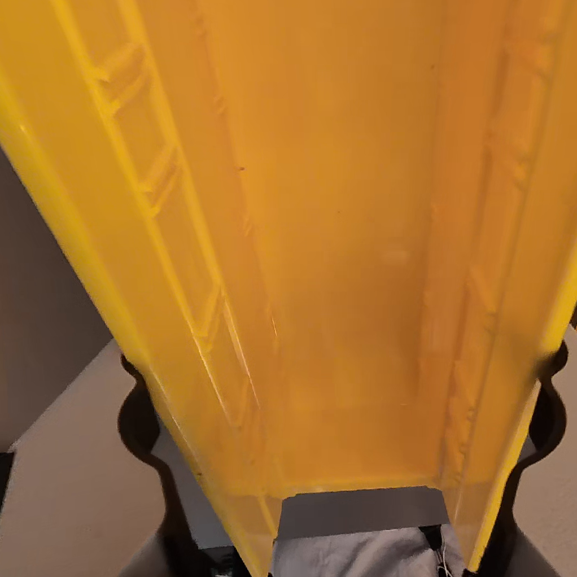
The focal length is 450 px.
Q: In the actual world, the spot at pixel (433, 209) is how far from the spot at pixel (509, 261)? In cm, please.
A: I get 7.7 cm.
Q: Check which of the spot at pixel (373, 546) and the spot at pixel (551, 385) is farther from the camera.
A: The spot at pixel (373, 546) is further away.
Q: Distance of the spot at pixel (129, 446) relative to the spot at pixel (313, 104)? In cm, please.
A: ~14.2 cm
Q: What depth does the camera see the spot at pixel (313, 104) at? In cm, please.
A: Around 18.3 cm.
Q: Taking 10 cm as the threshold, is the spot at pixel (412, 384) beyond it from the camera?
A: yes
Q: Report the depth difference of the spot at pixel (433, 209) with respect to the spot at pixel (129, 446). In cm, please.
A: By about 10.0 cm.
